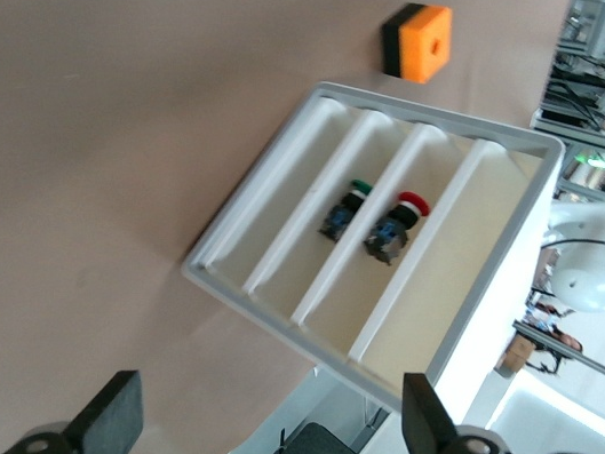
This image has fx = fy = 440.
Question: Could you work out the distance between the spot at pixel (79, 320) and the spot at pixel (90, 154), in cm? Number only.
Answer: 16.8

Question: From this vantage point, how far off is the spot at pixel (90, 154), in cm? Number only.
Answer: 37.4

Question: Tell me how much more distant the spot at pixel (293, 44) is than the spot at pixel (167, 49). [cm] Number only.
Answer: 11.0

